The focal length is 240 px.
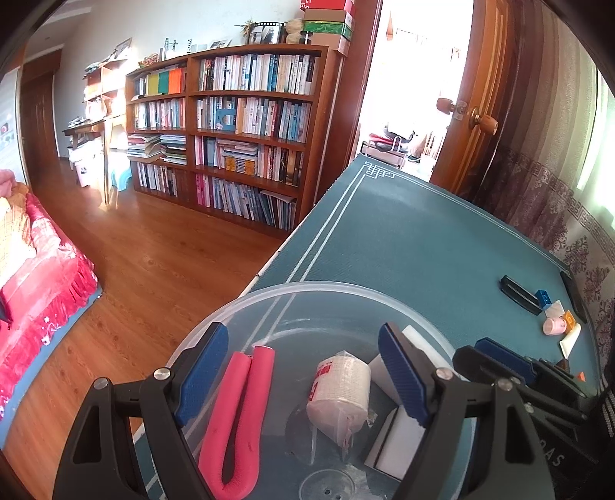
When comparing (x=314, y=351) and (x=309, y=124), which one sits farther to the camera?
(x=309, y=124)

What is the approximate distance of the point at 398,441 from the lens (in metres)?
0.109

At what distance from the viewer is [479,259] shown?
0.308 m

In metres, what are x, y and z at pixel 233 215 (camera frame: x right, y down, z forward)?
(-0.452, -0.310, 1.467)

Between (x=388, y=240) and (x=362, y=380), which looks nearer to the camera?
(x=362, y=380)

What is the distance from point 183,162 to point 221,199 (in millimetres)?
392

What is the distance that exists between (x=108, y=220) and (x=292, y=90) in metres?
1.569

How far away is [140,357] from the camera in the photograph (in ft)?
2.378

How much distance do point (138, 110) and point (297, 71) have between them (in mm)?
1337

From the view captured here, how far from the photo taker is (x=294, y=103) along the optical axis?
3.113 feet

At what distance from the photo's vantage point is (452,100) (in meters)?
0.415

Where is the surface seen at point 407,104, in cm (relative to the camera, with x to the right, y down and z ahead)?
(126.7, -192.9, 219.2)

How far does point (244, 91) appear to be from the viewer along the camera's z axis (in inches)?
37.37

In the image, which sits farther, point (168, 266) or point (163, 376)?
point (168, 266)

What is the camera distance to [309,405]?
120mm

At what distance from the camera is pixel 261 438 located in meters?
0.125

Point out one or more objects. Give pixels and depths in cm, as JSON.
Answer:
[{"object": "wrapped white roll", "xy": [340, 385], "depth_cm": 12.4}, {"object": "wooden floor", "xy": [153, 269], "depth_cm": 107.5}]

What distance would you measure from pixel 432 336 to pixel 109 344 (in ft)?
3.680
